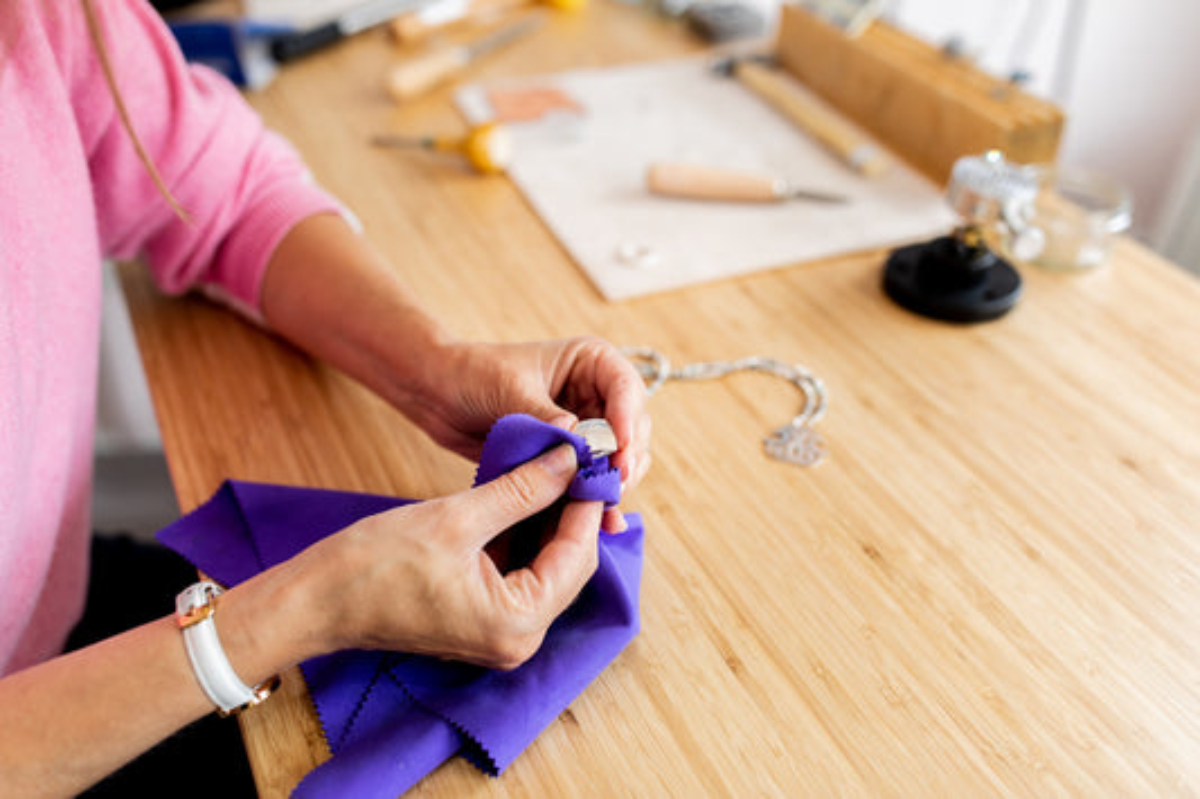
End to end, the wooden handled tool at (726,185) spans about 152 millimeters.
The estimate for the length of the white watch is 64 millimeters.
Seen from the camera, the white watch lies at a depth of 592 millimeters.
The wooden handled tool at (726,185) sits 945 millimeters from the camera.
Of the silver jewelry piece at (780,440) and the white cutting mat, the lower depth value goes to the silver jewelry piece.
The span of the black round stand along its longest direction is 93 millimeters.
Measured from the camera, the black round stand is 846 millimeters away.
